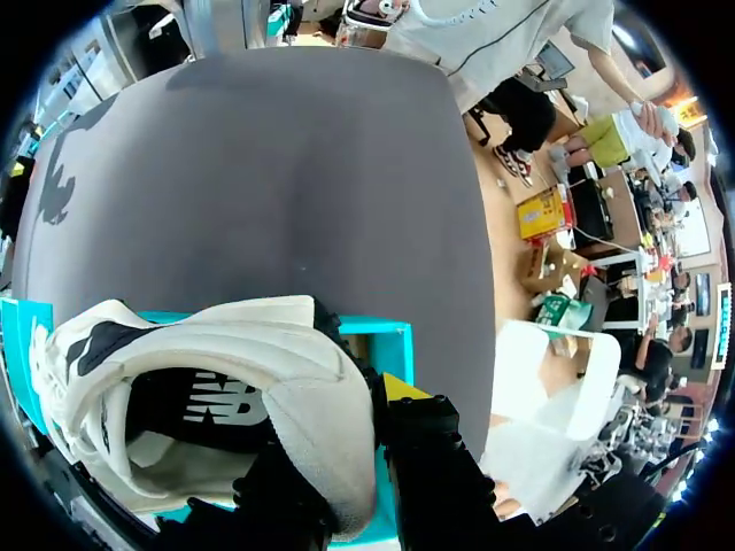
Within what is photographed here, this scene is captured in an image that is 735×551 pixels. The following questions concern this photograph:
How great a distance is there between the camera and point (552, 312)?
1115 mm

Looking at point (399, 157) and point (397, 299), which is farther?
point (399, 157)

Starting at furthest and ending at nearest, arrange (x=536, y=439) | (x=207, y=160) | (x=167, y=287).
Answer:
(x=536, y=439) → (x=207, y=160) → (x=167, y=287)

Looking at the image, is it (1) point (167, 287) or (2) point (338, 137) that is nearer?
(1) point (167, 287)

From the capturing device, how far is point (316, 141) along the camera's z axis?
0.356 m

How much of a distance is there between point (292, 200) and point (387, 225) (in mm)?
150

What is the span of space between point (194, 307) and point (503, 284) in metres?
1.479

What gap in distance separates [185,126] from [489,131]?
1992 mm

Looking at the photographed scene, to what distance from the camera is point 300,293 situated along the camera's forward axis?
1.074ft

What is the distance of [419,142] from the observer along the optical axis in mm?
400

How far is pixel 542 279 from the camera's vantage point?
118.2 centimetres

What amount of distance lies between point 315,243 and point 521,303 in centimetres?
147.7

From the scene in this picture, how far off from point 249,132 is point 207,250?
0.720 feet

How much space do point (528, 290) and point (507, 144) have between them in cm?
102.4

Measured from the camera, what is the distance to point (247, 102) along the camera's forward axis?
0.334 m

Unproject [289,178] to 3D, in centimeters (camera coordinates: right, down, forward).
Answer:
(-11.6, -15.9, 34.0)

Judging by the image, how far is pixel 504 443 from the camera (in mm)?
1220

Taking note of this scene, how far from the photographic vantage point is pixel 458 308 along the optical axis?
379 mm

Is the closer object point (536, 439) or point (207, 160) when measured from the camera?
point (207, 160)

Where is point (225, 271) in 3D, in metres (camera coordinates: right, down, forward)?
(-0.199, -0.014, 0.306)

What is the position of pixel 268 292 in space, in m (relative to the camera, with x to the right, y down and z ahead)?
(-0.134, 0.015, 0.317)

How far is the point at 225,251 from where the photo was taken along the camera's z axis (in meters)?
0.308

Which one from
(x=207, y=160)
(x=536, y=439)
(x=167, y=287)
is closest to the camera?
(x=167, y=287)
